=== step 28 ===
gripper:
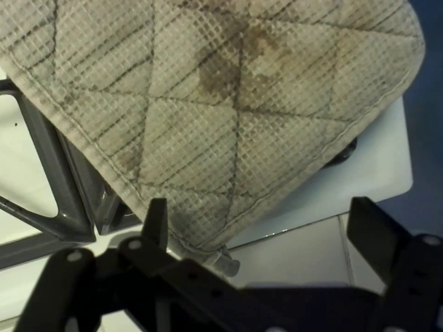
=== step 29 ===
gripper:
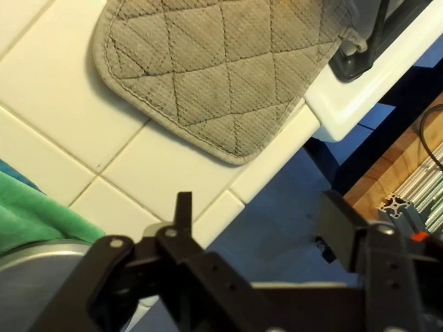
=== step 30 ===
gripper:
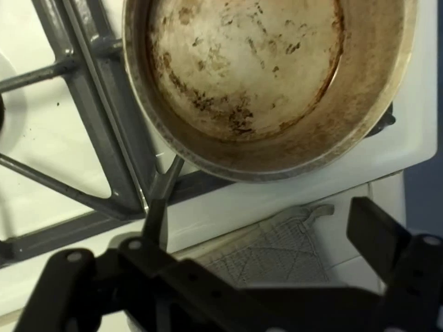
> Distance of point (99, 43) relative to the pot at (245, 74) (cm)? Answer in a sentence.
The distance separating the pot at (245, 74) and point (99, 43) is roughly 10.3 cm.
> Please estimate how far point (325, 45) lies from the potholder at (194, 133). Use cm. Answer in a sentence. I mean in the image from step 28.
The distance separating point (325, 45) and the potholder at (194, 133) is roughly 8.3 cm.
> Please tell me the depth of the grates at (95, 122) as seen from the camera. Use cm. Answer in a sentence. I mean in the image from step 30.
The range from the camera to the grates at (95, 122) is 24.8 cm.
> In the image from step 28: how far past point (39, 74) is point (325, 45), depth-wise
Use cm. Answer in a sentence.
Measured from the camera, point (325, 45) sits behind point (39, 74) by 2.4 cm.
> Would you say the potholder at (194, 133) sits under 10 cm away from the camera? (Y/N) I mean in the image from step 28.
N
